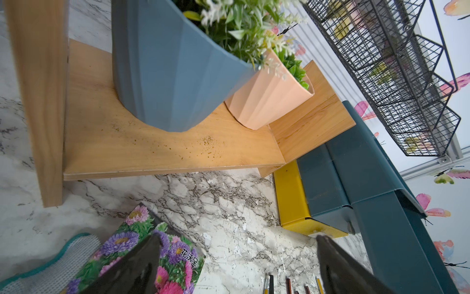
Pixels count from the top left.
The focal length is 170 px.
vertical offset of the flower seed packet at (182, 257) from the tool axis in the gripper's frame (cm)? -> Down by 11.3 cm
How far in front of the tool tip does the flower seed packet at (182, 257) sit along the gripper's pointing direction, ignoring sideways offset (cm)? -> 6.2 cm
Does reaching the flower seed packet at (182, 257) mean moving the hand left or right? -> Left
